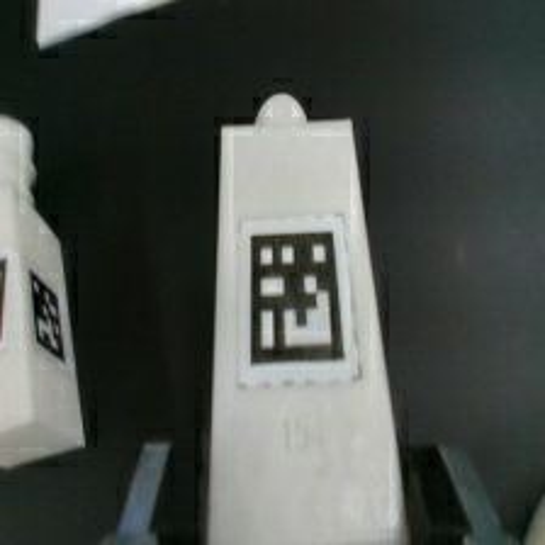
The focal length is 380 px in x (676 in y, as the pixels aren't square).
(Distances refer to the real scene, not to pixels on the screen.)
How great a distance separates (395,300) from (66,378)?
148 millimetres

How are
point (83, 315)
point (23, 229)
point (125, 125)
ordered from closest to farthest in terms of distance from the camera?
1. point (23, 229)
2. point (83, 315)
3. point (125, 125)

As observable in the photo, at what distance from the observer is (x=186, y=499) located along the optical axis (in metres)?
0.158

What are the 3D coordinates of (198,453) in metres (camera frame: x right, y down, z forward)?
(-0.034, 0.045, 0.167)

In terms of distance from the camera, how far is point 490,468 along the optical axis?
0.509 ft

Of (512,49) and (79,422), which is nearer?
(79,422)

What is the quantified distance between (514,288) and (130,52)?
0.211 meters

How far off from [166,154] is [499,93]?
6.80 inches

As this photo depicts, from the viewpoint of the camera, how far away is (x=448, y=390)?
0.164 meters

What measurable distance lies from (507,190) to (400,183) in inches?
1.93

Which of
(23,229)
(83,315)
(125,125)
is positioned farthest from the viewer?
(125,125)

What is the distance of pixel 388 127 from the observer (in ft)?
0.645

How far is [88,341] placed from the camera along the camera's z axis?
0.601 feet

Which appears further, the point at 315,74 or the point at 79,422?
the point at 315,74

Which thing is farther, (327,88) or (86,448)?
(327,88)

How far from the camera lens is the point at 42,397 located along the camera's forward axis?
15.0cm

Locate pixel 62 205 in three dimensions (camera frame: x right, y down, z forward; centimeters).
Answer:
(-11.2, -1.8, 20.2)

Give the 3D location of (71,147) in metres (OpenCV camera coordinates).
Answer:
(-0.111, -0.037, 0.210)

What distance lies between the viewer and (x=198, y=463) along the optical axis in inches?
6.52

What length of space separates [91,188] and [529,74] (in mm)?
229

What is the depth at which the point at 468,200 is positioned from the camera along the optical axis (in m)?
0.183

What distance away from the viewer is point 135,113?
212mm
